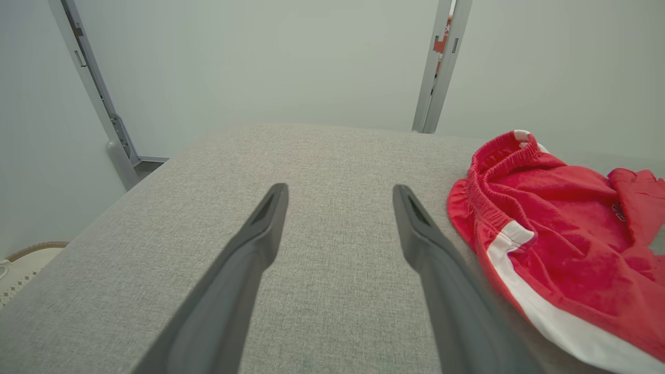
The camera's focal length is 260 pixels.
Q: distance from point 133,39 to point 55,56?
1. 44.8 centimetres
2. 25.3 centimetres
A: 2
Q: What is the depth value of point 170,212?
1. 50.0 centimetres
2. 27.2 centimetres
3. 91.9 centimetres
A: 2
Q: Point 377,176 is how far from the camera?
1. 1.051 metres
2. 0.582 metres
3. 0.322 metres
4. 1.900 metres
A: 3
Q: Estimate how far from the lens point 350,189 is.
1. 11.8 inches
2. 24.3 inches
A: 1
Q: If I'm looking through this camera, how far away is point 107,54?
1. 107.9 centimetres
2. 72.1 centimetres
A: 2
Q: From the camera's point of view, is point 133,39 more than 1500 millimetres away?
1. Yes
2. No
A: 2
